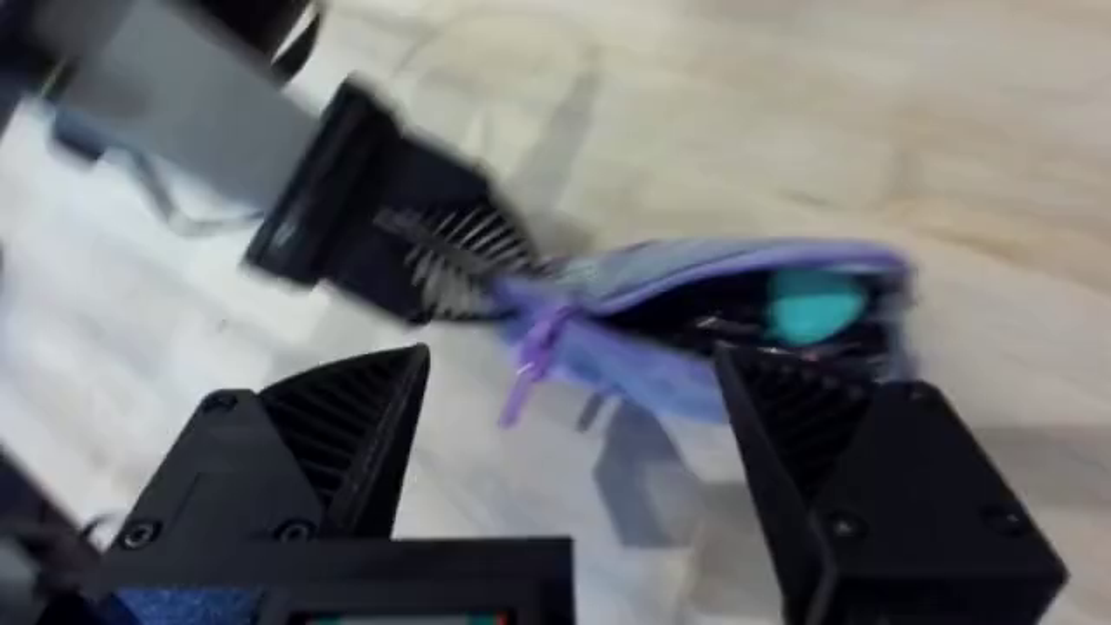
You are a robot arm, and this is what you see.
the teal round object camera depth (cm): 30.9
